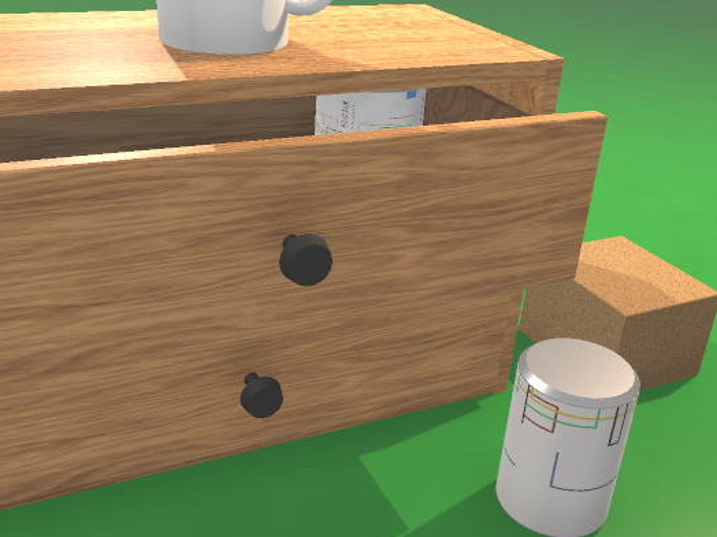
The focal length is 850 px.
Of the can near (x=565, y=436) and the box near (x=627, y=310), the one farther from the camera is the box.
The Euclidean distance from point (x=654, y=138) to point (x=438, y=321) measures 0.854 metres.
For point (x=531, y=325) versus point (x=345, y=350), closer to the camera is point (x=345, y=350).
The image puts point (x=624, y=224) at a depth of 1.017 metres.
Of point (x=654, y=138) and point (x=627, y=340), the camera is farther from point (x=654, y=138).
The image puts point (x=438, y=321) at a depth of 0.614 metres.
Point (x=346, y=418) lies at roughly 0.617 metres from the camera.
